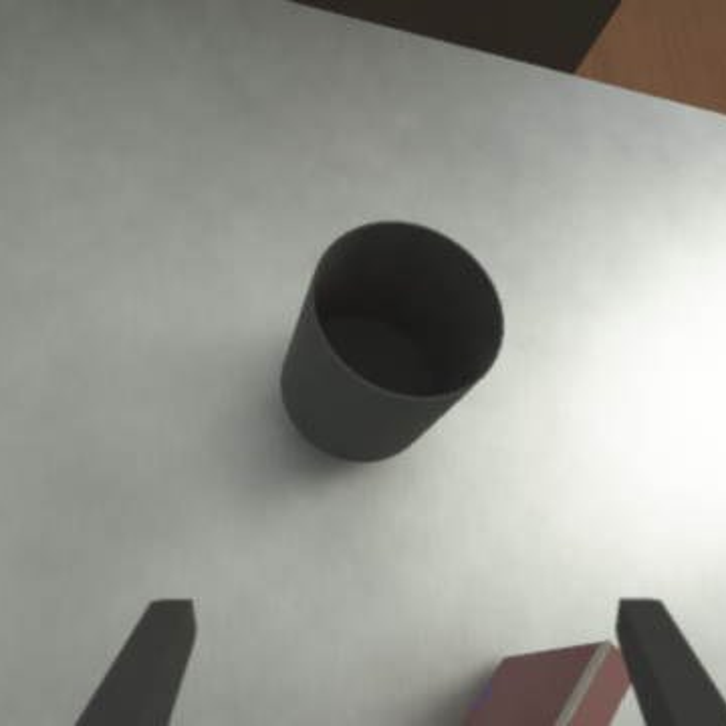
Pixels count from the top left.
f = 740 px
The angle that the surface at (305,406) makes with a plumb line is 1 deg.
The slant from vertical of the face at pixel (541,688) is 0 deg.
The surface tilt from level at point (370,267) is 89 deg.
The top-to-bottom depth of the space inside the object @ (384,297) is 0.074 metres.
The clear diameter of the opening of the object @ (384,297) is 0.071 metres.
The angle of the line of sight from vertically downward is 29 deg.
